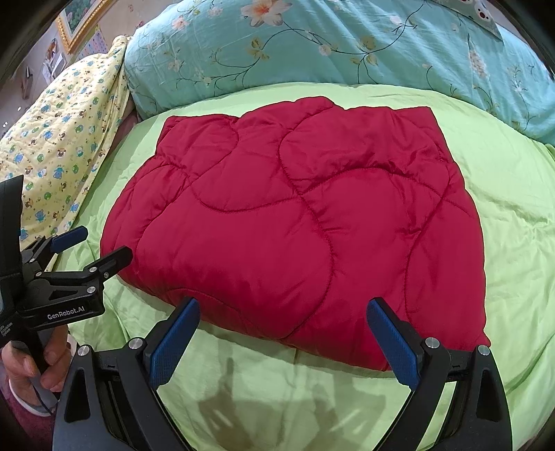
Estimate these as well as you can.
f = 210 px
Q1. Estimate how far from the lens the spot at column 394, row 113 is. (Unit: cm) Round it.
A1. approx. 21 centimetres

Q2. Find the distance between the spot at column 408, row 312 and the camera. (Unit: cm) Round it.
A2. approx. 13 centimetres

Q3. Say which is more distant from the camera: the spot at column 261, row 101 or the spot at column 173, row 255.
A3. the spot at column 261, row 101

Q4. Taking 8 centimetres as the threshold, is the spot at column 207, row 252 beyond it from the camera? Answer yes or no.
A4. yes

Q5. Give me the range from the camera to the spot at column 360, row 210. (Unit: cm) Round it.
A5. approx. 16 centimetres

Q6. Find the distance between the spot at column 140, row 330 and the camera. (Unit: cm) Round it.
A6. approx. 24 centimetres

Q7. The spot at column 360, row 210 and the spot at column 261, row 101: distance? (Unit: cm) Round it.
A7. approx. 42 centimetres

